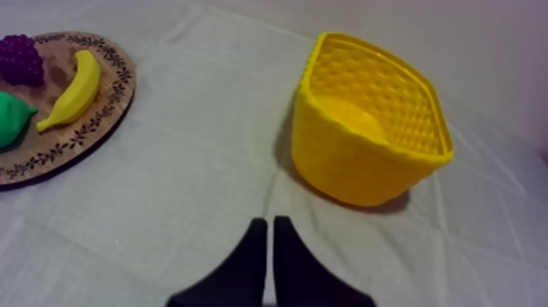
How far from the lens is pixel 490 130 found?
2.017 ft

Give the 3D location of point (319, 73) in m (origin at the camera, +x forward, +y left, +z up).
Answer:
(0.437, -0.051, 0.115)

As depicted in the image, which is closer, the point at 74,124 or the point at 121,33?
the point at 74,124

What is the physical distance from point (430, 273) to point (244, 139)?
10.53 inches

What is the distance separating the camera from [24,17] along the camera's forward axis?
41.4cm

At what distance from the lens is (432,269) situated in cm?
31.9

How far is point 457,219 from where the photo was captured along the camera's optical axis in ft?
1.268

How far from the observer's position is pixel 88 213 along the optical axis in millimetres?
247

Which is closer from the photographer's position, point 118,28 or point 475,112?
point 118,28

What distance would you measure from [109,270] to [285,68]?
0.392 metres

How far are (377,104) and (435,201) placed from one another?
168 millimetres

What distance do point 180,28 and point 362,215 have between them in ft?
1.367

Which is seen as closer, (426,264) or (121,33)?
(426,264)

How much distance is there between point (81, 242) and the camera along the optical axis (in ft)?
0.744

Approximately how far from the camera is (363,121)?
1.520 feet

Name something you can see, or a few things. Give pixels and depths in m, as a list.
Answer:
- wooden board [90, 129]: 0.298 m
- pear [11, 119]: 0.239 m

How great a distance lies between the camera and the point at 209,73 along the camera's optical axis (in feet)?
1.411

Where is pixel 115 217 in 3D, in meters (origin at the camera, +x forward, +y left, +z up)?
(0.254, 0.151, -0.057)
